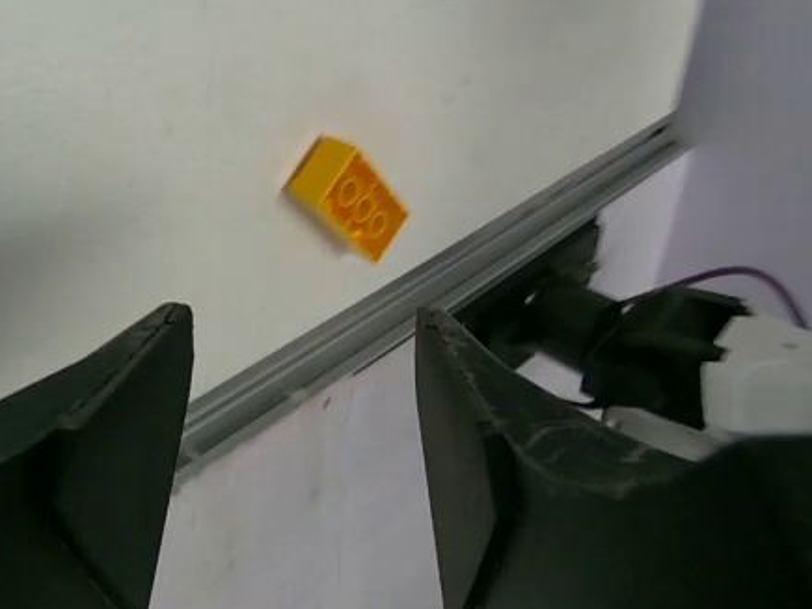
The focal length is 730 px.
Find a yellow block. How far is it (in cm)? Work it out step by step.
Pixel: (338, 187)
Edges: (328, 226), (371, 168)
Apparent span = sqrt((371 - 328)^2 + (226 - 168)^2) = 72 px
Physical span ≈ 3.3 cm
Distance from the camera = focal length * physical span / apparent span = 730 * 3.3 / 72 = 33.5 cm
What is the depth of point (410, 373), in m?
0.478
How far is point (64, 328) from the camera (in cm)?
27.3
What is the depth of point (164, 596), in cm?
37.9
